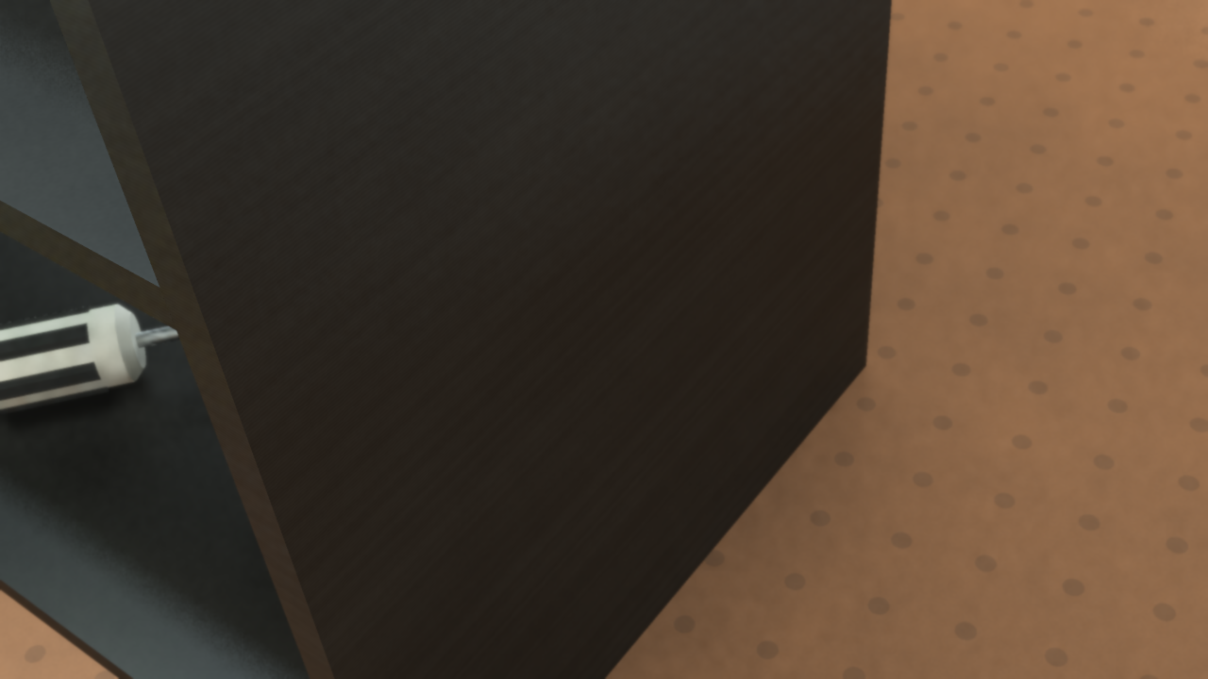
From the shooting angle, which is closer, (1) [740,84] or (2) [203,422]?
(1) [740,84]

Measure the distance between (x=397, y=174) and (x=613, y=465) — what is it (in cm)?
10.6

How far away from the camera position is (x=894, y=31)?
508 millimetres

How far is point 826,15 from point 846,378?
0.394 ft

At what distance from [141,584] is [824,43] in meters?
0.201

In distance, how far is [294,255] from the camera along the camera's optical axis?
194 millimetres

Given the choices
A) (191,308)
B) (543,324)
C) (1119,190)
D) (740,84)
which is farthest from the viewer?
(1119,190)

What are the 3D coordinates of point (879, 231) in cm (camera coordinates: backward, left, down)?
(-43.4, -8.1, -3.2)

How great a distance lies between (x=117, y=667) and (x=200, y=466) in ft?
0.195

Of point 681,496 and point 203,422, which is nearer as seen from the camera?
point 681,496

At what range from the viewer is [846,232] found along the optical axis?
13.68 inches

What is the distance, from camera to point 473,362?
9.38 inches

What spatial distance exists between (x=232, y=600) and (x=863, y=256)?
172 mm

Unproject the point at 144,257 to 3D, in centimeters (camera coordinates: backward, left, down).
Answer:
(-19.3, 6.0, -1.1)

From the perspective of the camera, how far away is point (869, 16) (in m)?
0.312

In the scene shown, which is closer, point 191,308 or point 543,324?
point 191,308

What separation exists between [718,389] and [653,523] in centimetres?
3.2

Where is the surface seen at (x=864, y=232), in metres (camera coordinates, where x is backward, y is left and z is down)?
(-0.357, -0.063, -0.026)

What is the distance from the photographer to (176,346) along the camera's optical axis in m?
0.410

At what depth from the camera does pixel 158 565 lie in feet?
1.166

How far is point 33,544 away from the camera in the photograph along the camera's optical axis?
0.363 meters

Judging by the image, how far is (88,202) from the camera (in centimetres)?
20.2

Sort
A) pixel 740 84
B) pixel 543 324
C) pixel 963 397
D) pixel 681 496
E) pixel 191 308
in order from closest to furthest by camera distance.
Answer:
pixel 191 308 < pixel 543 324 < pixel 740 84 < pixel 681 496 < pixel 963 397
